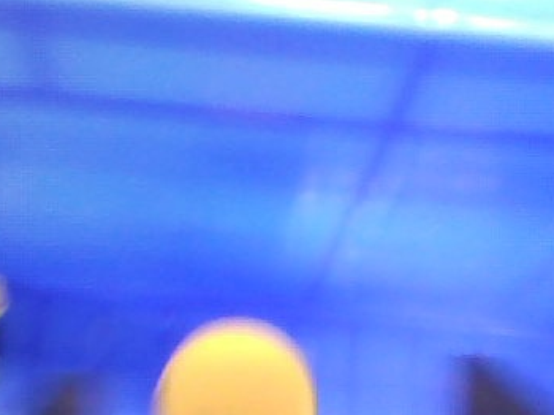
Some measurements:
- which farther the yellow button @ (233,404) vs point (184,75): the yellow button @ (233,404)
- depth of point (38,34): 13.5 cm
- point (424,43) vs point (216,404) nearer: point (424,43)
